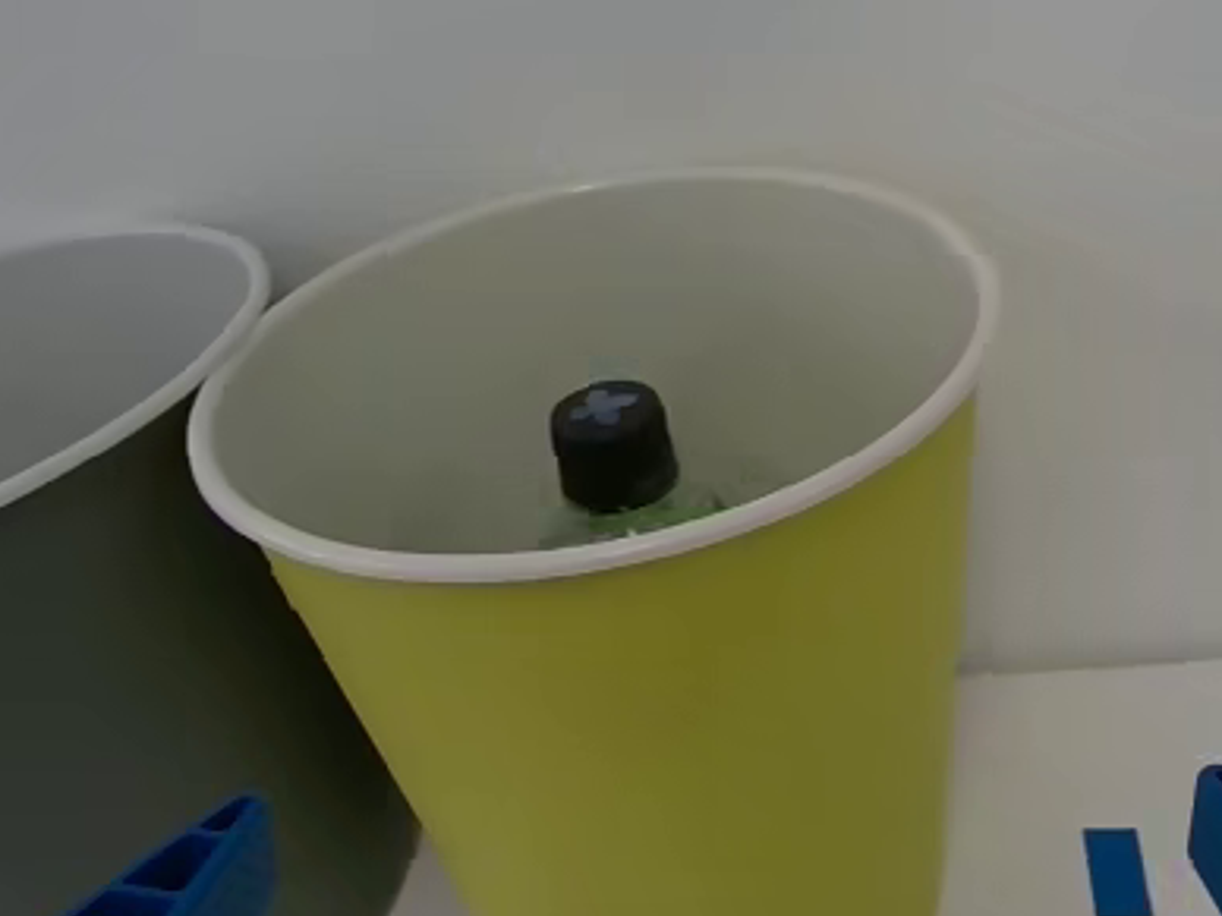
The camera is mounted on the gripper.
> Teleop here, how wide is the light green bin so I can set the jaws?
17.5 centimeters.
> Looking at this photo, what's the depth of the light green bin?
28.4 centimeters.
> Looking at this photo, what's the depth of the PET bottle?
30.1 centimeters.
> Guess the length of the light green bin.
27.3 centimeters.
